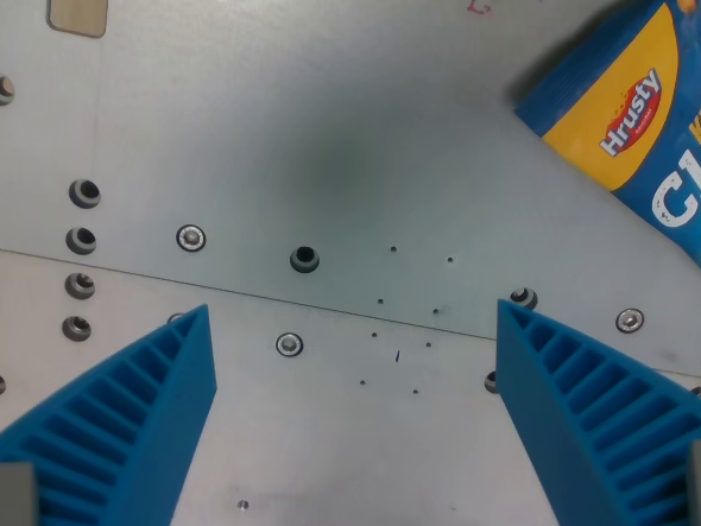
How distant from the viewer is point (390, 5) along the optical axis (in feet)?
1.274

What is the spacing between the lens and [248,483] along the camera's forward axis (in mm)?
499

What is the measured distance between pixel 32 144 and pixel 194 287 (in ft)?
0.401

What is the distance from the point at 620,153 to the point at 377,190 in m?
0.134

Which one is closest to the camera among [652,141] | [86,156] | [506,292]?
[652,141]

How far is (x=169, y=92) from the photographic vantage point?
0.402 metres

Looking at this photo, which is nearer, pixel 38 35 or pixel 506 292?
pixel 38 35

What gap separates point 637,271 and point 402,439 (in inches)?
7.35

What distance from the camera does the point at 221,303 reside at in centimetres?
45.0

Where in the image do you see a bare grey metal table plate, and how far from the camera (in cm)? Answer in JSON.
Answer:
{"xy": [332, 144], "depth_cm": 41.4}

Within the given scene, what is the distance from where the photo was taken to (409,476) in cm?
49.9

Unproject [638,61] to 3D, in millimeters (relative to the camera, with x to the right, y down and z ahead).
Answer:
(145, -102, 371)

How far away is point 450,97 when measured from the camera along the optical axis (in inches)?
15.98

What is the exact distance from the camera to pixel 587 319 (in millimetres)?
459

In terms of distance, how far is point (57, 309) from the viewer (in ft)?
1.481

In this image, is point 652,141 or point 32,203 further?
point 32,203

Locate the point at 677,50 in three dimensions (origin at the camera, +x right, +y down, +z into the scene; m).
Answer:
(0.165, -0.107, 0.370)

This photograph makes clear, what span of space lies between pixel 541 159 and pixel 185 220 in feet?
0.692
